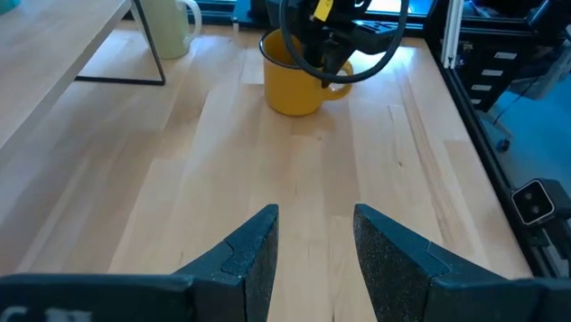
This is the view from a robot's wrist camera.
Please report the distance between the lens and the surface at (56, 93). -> ~27.2 centimeters
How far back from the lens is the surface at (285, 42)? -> ~33.5 centimeters
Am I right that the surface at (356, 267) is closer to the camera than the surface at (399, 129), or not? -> yep
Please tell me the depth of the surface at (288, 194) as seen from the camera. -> ~38.4 centimeters
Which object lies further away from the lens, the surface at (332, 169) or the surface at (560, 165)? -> the surface at (560, 165)
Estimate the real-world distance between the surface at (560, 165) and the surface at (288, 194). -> ~185.7 centimeters
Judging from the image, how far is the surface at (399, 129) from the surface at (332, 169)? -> ~14.3 centimeters
